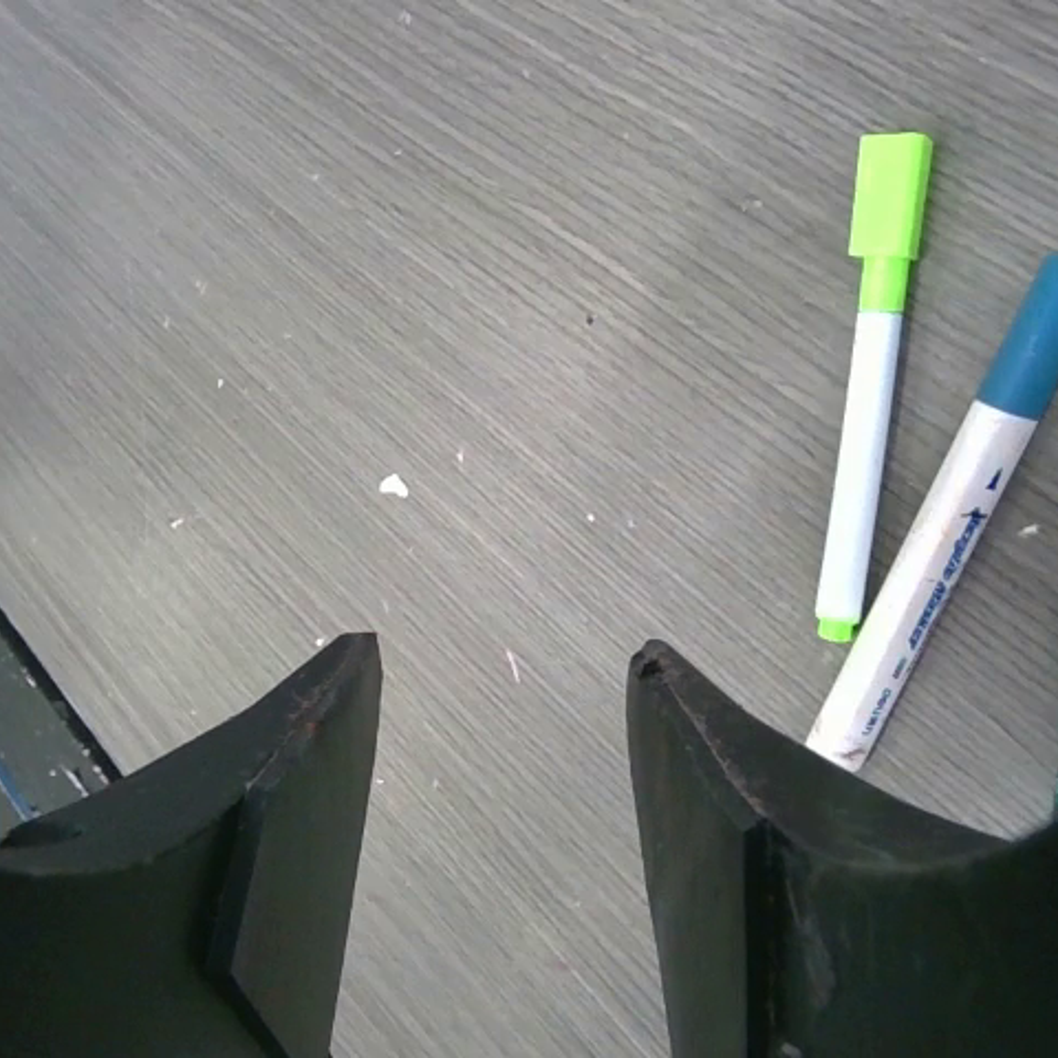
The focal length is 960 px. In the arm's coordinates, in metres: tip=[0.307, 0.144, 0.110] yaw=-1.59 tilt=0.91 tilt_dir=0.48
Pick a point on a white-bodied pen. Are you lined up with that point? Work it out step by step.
White-bodied pen: at (893, 155)
Where the gripper would land, going straight down: (717, 577)
Gap right in the image ≈ 0.041 m
Gap up in the image ≈ 0.090 m
Image right, in the arm's axes = (cos(yaw), sin(yaw)) = (cos(-1.59), sin(-1.59)) = (-0.019, -1.000)
Image up, in the arm's axes = (-sin(yaw), cos(yaw)) = (1.000, -0.019)
Move = gap right × image right + gap up × image up = 0.041 × (-0.019, -1.000) + 0.090 × (1.000, -0.019) = (0.089, -0.043) m
New position = tip + move = (0.307, 0.144) + (0.089, -0.043) = (0.396, 0.101) m
Length of the move = √(0.089² + (-0.043)²) = 0.099 m
Lined up (within 0.02 m)? 0.099 ≥ 0.02, so no
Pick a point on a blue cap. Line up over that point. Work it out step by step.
Blue cap: at (1054, 314)
Where the gripper would land, going straight down: (717, 577)
Gap right in the image ≈ 0.071 m
Gap up in the image ≈ 0.057 m
Image right, in the arm's axes = (cos(yaw), sin(yaw)) = (cos(-1.59), sin(-1.59)) = (-0.019, -1.000)
Image up, in the arm's axes = (-sin(yaw), cos(yaw)) = (1.000, -0.019)
Move = gap right × image right + gap up × image up = 0.071 × (-0.019, -1.000) + 0.057 × (1.000, -0.019) = (0.056, -0.072) m
New position = tip + move = (0.307, 0.144) + (0.056, -0.072) = (0.363, 0.072) m
Length of the move = √(0.056² + (-0.072)²) = 0.091 m
Lined up before moving (within 0.02 m)? 0.091 ≥ 0.02, so no
